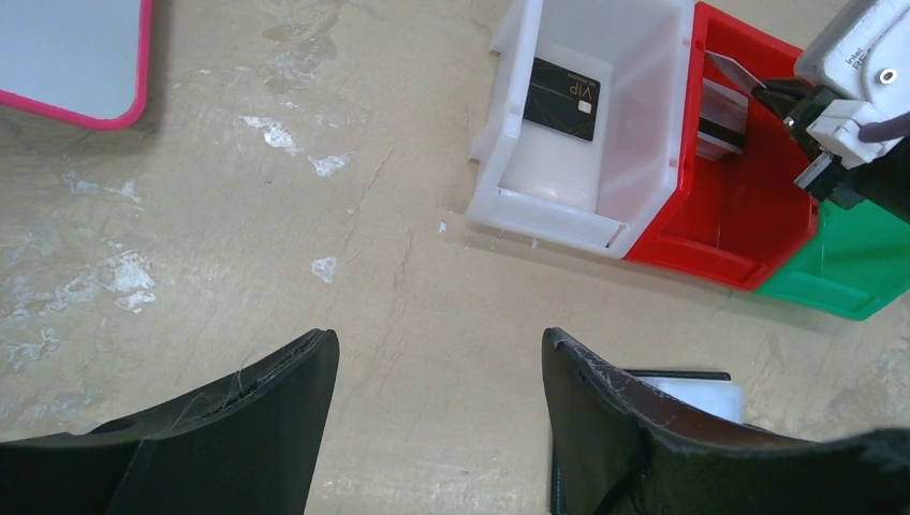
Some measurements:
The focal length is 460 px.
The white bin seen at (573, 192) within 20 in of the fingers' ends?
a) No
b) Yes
b) Yes

